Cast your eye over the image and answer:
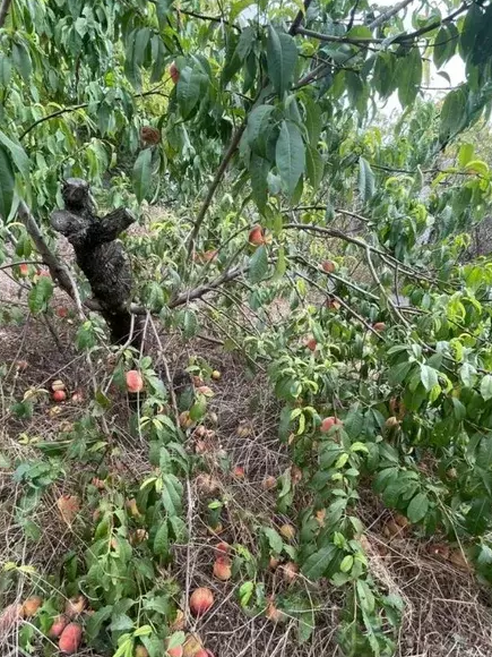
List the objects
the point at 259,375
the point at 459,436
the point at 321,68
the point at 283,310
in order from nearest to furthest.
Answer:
1. the point at 321,68
2. the point at 459,436
3. the point at 259,375
4. the point at 283,310

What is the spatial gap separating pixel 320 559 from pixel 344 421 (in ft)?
1.41

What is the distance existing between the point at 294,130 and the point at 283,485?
113 centimetres

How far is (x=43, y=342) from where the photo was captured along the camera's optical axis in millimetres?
2361

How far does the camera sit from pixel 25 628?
1.06 meters

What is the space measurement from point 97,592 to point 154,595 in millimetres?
181

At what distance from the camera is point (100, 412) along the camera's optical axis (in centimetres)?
132

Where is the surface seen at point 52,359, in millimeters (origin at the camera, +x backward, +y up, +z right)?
(-2239, -177, -1076)

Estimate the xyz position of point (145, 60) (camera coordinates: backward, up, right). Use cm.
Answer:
(-116, 74, -28)

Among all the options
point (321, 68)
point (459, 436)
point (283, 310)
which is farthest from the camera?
point (283, 310)

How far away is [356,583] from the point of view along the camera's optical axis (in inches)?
40.4

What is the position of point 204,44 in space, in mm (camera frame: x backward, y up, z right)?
(-1485, 999, -148)

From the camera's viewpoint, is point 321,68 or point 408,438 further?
point 408,438

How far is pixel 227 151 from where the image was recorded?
120 centimetres

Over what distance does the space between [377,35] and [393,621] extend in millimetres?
1583

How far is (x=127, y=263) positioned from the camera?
5.96ft

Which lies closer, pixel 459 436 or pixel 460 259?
pixel 459 436

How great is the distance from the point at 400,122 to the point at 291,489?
139cm

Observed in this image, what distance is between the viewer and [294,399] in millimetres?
1388

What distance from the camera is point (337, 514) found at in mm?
1079

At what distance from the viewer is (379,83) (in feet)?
3.19

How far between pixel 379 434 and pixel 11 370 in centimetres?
175
